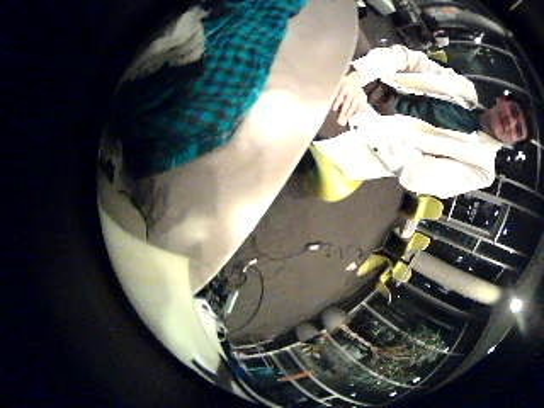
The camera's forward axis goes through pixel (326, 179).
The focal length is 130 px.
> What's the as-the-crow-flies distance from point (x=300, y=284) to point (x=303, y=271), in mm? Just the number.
251
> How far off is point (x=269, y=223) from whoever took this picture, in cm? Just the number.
87
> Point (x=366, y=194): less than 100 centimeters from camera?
No.
